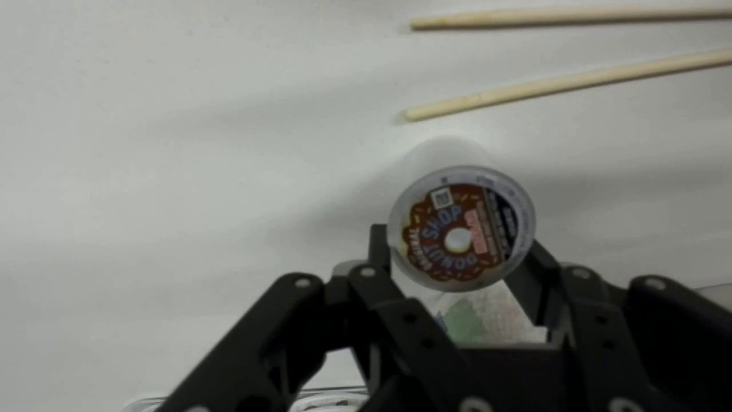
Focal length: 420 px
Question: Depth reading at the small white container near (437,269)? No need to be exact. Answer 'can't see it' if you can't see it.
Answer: around 145 millimetres

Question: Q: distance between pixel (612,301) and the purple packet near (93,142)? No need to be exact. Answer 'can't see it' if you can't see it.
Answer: can't see it

